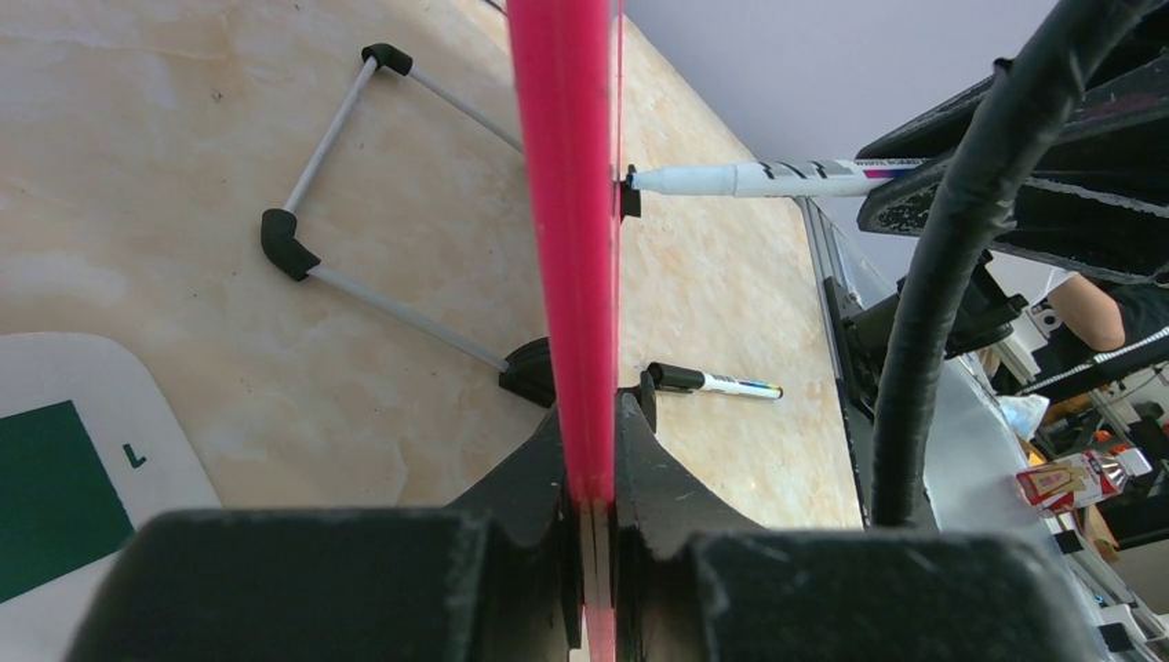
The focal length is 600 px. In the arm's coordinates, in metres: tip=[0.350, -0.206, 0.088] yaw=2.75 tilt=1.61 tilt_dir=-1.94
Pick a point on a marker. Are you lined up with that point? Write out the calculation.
Marker: at (680, 379)
Going straight down, the gripper lands at: (451, 511)
Error right in the picture ≈ 0.120 m
Error up in the picture ≈ 0.113 m
Picture right, in the arm's axes = (cos(yaw), sin(yaw)) = (cos(2.75), sin(2.75)) = (-0.924, 0.382)
Picture up, in the arm's axes = (-sin(yaw), cos(yaw)) = (-0.382, -0.924)
Move = error right · picture right + error up · picture up = 0.120 · (-0.924, 0.382) + 0.113 · (-0.382, -0.924) = (-0.154, -0.059) m
New position = tip + move = (0.350, -0.206) + (-0.154, -0.059) = (0.196, -0.265) m
Length of the move = √((-0.154)² + (-0.059)²) = 0.165 m
Lined up (within 0.02 m)? 0.165 ≥ 0.02, so no
